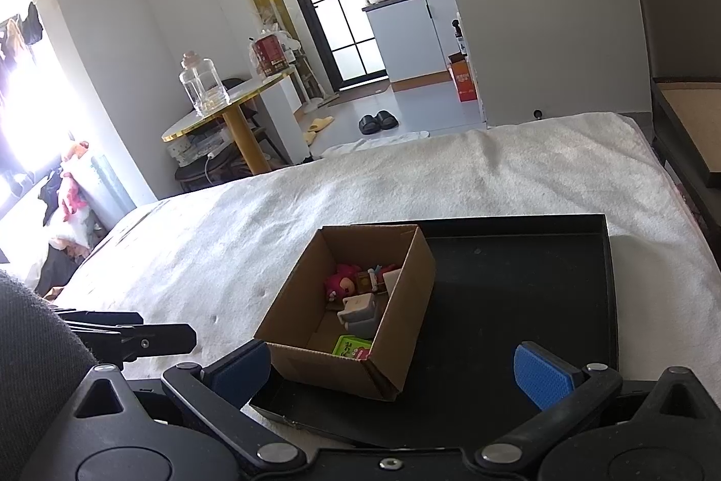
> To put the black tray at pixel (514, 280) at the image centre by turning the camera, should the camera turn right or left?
Right.
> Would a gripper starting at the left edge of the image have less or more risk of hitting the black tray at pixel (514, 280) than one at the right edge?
Less.
